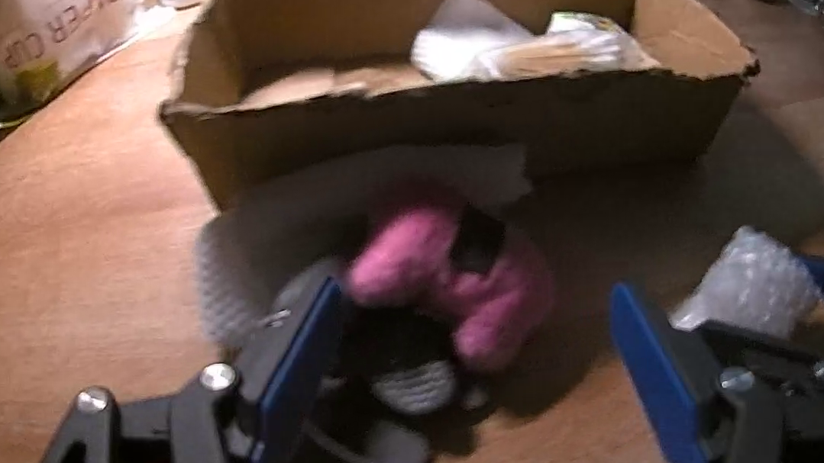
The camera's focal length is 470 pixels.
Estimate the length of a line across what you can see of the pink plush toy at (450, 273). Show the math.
Actual span ≈ 6.6 cm
Endpoints: (372, 228), (537, 324)
Span in pixels = sqrt((537 - 372)^2 + (324 - 228)^2) = 191 px
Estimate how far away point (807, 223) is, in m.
0.216
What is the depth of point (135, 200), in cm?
19.2
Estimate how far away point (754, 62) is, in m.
0.192
